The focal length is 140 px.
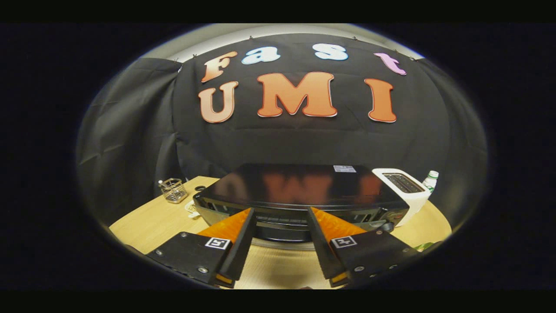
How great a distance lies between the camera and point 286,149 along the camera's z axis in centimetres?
74.1

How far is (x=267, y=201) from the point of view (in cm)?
22.0

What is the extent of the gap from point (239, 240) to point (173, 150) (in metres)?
1.120

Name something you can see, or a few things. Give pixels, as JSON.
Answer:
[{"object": "round wooden desk", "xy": [143, 221]}, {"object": "glossy black toaster oven", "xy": [299, 187]}]

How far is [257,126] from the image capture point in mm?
736

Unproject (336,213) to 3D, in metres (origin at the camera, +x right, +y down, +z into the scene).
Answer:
(0.080, 0.086, 0.184)

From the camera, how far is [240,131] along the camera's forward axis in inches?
30.31

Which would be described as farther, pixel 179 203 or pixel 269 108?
pixel 269 108

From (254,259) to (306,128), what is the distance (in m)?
0.645

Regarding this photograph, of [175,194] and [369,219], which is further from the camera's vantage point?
[175,194]

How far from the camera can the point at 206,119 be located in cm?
80.5

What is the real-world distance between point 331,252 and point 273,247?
0.829ft

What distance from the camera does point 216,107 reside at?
75.9cm

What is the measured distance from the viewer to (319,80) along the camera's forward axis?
0.579 metres

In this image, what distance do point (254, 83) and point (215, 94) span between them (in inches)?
10.95

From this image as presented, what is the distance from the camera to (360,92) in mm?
558

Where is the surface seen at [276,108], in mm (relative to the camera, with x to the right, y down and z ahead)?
(-26, -316, 675)

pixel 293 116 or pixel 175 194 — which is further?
pixel 293 116
